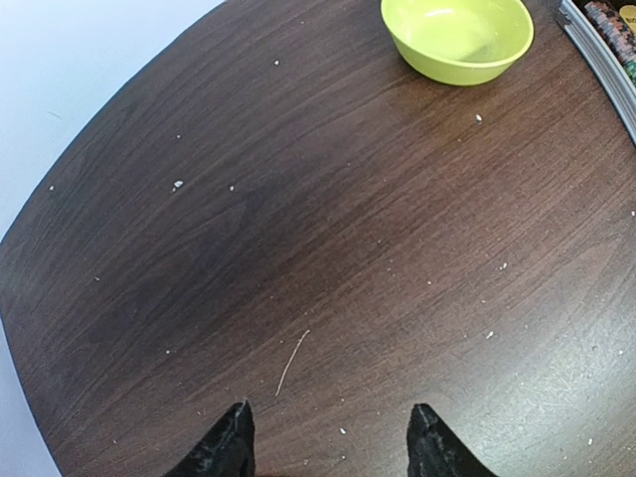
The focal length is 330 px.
left shift needed to align gripper with the green bowl at 458,35? Answer in JSON.
=> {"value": false}
Would the hand remain short of the green bowl at 458,35 following a 30 cm forward move along its axis? Answer in JSON.
=> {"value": false}
